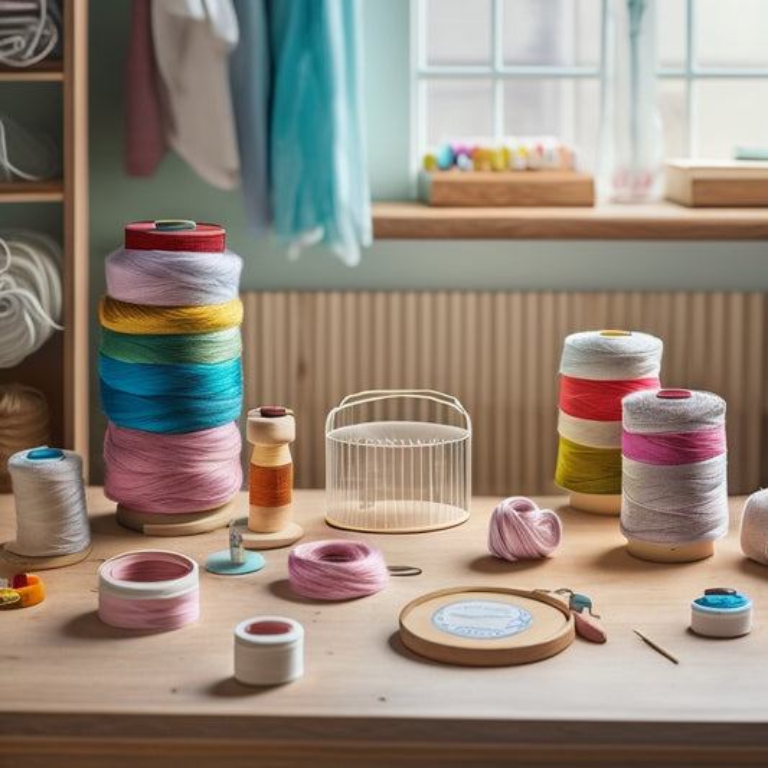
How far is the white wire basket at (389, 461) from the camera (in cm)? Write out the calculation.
Edge pixels: (325, 460), (471, 460)
True size ≈ 23.6 cm
Apparent size = 471 - 325 = 146 px
Focal length ≈ 1440 px
Depth = focal length * true size / apparent size = 1440 * 23.6 / 146 = 232.8 cm
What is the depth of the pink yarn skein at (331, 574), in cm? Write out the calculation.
Edge pixels: (288, 570), (388, 570)
True size ≈ 13.6 cm
Apparent size = 388 - 288 = 100 px
Depth = focal length * true size / apparent size = 1440 * 13.6 / 100 = 195.8 cm
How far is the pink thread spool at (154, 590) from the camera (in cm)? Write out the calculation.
Edge pixels: (97, 590), (199, 590)
True size ≈ 13.0 cm
Apparent size = 199 - 97 = 102 px
Depth = focal length * true size / apparent size = 1440 * 13.0 / 102 = 183.5 cm
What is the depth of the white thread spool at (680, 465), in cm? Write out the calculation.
Edge pixels: (674, 388), (674, 563)
True size ≈ 24.9 cm
Apparent size = 563 - 388 = 175 px
Depth = focal length * true size / apparent size = 1440 * 24.9 / 175 = 204.9 cm
